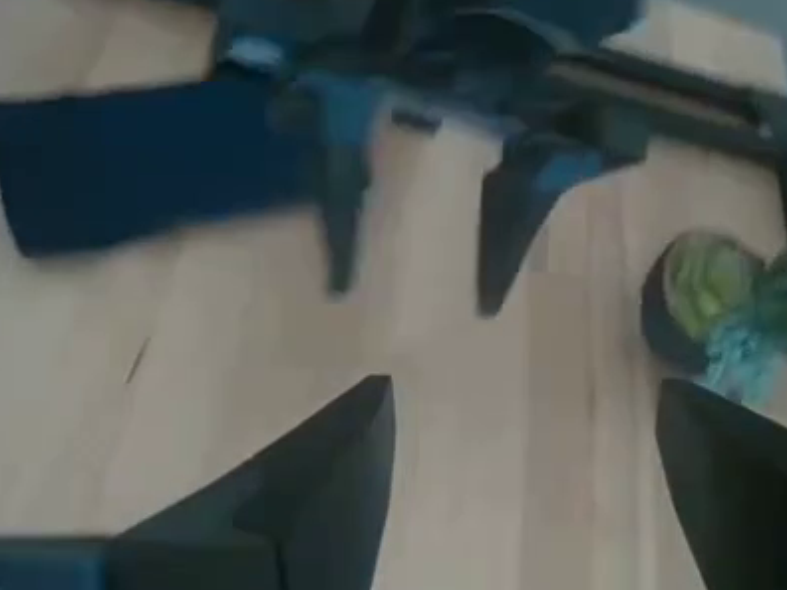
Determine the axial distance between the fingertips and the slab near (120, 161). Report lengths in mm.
about 304 mm

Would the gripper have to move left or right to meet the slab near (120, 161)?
left

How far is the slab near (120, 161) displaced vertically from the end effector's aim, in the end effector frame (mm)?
up by 4 mm

